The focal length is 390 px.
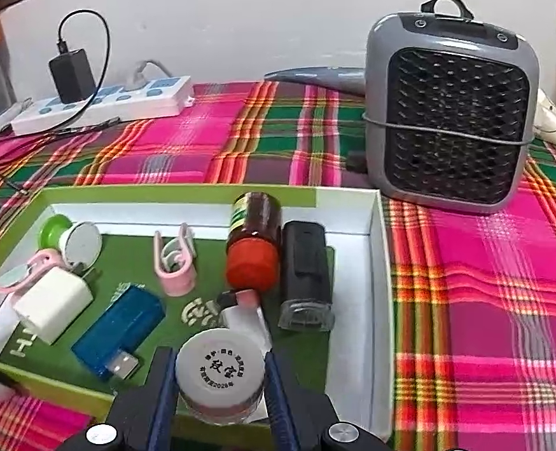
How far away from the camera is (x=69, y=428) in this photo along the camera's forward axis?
151 millimetres

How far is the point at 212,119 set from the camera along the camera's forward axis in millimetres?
409

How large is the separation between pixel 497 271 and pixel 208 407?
203 mm

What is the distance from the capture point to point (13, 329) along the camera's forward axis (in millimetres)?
195

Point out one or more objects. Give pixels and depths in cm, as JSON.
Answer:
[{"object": "heater", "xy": [451, 115], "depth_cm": 22.0}]

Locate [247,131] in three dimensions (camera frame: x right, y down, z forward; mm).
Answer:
(-29, -94, 380)

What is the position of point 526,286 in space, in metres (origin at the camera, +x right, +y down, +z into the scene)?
(0.160, 0.033, 0.211)

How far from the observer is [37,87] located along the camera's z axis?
61.0 cm

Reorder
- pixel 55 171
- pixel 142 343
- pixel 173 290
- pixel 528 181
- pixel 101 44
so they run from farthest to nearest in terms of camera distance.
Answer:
pixel 101 44 > pixel 55 171 > pixel 528 181 > pixel 173 290 > pixel 142 343

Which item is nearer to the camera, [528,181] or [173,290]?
[173,290]

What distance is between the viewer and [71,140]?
1.357ft

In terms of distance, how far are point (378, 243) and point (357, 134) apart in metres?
0.18

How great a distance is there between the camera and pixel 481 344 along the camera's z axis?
0.598 ft

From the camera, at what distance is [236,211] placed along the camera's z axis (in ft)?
0.74

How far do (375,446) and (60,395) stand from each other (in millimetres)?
138

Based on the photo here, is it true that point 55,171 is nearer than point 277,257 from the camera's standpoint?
No

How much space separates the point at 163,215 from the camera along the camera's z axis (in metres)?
0.26

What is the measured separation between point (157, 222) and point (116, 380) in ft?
0.40
